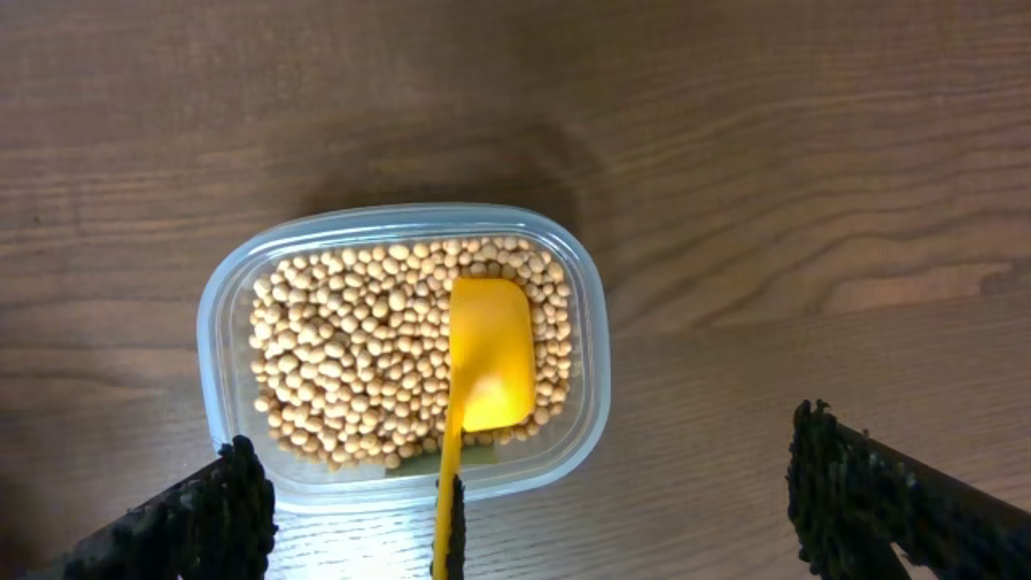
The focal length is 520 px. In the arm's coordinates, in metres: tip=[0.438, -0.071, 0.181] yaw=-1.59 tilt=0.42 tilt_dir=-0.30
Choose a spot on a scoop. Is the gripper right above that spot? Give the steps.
Scoop: at (492, 332)
Spot straight below the gripper: (475, 369)
Gap right in the picture ≈ 0.007 m
Gap up in the picture ≈ 0.014 m
Picture right, in the arm's axes = (cos(yaw), sin(yaw)) = (cos(-1.59), sin(-1.59)) = (-0.019, -1.000)
Picture up, in the arm's axes = (-sin(yaw), cos(yaw)) = (1.000, -0.019)
Move = gap right · picture right + gap up · picture up = 0.007 · (-0.019, -1.000) + 0.014 · (1.000, -0.019) = (0.014, -0.007) m
Target = tip + move = (0.438, -0.071) + (0.014, -0.007) = (0.452, -0.078) m
Distance to move = √(0.014² + (-0.007)²) = 0.016 m
Lined up (within 0.02 m)? 0.016 < 0.02, so yes
